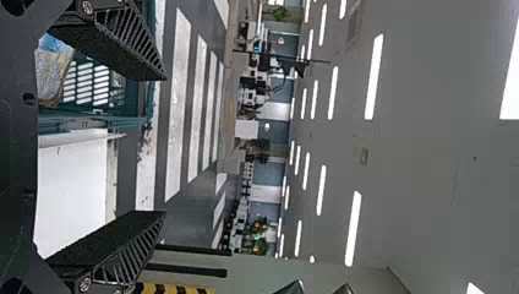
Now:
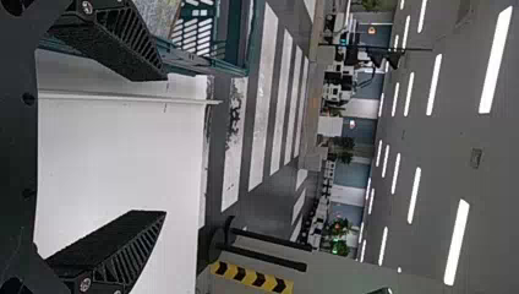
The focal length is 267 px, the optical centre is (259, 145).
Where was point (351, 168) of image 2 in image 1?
[268, 168]
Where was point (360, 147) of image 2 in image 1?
[275, 148]
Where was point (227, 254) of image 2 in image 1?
[144, 272]
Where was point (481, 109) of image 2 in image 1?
[366, 116]
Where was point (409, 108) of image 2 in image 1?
[315, 112]
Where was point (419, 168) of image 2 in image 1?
[324, 166]
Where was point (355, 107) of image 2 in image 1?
[270, 110]
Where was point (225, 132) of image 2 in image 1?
[137, 143]
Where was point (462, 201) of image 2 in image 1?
[356, 193]
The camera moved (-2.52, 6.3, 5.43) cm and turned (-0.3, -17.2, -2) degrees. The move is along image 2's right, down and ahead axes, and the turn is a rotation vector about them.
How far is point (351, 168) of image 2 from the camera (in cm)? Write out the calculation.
Match in image 1: (268, 168)
Lens distortion: small
With the camera's turn undone = (268, 168) rotated by (0.3, 17.2, 2) degrees = (351, 170)
Shift in y = 170 − 168 = 2 px, too small to triangulate
Depth ≈ 1356.1 cm
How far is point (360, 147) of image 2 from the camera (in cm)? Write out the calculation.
Match in image 1: (275, 148)
Lens distortion: small
With the camera's turn undone = (275, 148) rotated by (0.3, 17.2, 2) degrees = (359, 149)
Shift in y = 149 − 147 = 2 px, too small to triangulate
Depth ≈ 1331.9 cm
